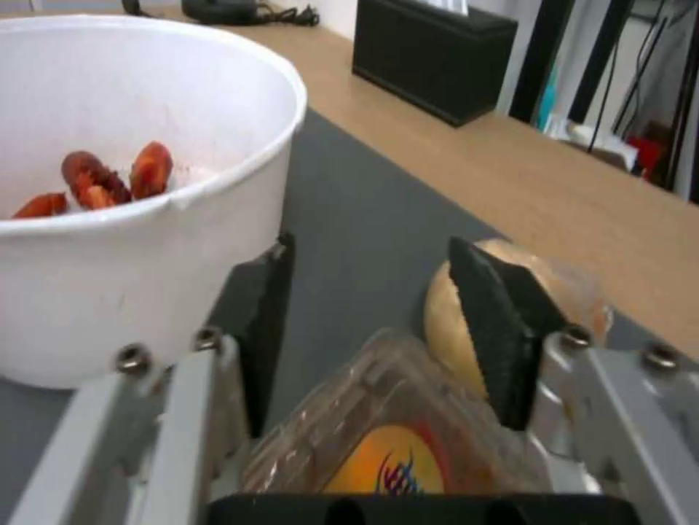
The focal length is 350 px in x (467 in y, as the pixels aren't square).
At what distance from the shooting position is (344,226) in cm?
30.9

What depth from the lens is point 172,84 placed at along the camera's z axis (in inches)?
11.70

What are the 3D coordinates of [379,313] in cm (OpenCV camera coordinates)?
(2.1, 2.8, 24.8)

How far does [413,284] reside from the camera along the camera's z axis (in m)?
0.27

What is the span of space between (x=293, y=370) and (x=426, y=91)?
0.41m

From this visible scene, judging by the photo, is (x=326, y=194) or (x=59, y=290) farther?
(x=326, y=194)

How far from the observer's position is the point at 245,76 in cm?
27.3

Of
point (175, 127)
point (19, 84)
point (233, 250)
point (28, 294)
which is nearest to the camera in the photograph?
point (28, 294)

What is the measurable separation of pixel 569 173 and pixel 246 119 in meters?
0.39

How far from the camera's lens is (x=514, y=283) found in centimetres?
10.2

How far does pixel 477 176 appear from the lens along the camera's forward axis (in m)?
0.41

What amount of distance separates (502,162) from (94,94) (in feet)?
1.39

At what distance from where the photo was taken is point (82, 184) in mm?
230

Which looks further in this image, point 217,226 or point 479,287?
point 217,226

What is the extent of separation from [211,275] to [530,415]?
15.7 cm

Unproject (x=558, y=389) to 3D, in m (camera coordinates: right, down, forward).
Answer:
(0.049, 0.023, 0.081)

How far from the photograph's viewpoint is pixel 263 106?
0.27 metres
